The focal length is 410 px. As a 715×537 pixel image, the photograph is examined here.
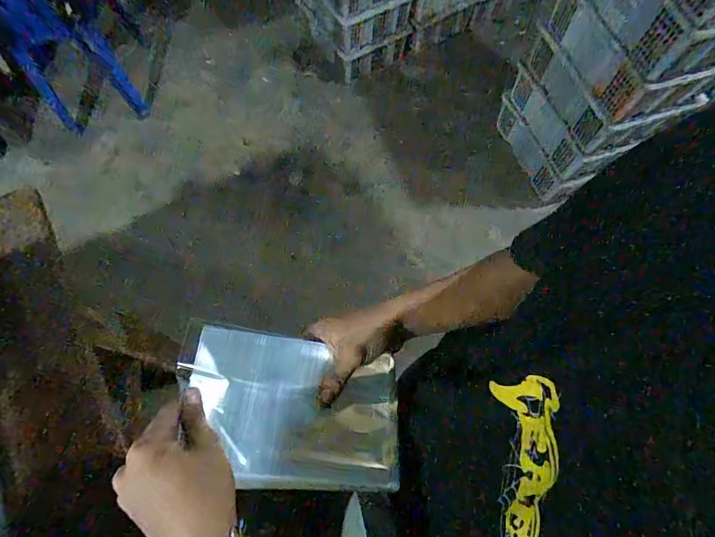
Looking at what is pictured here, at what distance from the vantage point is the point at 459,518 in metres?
0.317

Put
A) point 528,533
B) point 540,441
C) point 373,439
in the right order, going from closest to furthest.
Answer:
point 528,533 → point 540,441 → point 373,439

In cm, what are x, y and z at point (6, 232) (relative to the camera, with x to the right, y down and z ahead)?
(-59.6, -6.2, 69.3)

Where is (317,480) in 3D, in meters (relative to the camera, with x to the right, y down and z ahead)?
(-0.033, 0.176, 0.338)

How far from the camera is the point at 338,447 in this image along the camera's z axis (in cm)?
35.4

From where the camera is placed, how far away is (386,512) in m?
0.327

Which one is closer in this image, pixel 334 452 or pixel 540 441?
pixel 540 441

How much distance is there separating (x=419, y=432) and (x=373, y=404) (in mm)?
47

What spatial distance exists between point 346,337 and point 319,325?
33 millimetres

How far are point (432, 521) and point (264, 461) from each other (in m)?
0.142

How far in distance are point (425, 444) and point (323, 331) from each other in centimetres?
13.8

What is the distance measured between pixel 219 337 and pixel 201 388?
48 mm

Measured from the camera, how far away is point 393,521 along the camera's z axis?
322mm

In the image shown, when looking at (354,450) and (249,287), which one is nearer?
(354,450)

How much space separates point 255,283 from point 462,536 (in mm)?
496

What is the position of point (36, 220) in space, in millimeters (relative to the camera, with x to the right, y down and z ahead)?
(-562, -85, 715)

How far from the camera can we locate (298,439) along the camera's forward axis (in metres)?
0.354

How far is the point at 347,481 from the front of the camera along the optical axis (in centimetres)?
33.9

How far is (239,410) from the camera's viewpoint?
35.7cm

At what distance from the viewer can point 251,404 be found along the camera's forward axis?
36.2 centimetres

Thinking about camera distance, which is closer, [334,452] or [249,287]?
[334,452]

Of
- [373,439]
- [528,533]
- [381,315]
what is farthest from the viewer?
[381,315]

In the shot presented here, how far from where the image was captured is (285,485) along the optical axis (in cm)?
33.8
